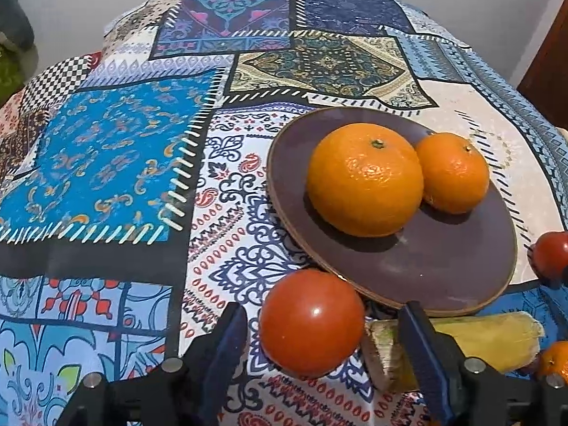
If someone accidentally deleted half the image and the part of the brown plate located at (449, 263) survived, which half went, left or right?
Left
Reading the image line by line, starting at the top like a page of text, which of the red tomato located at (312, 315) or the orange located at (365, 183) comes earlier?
The orange
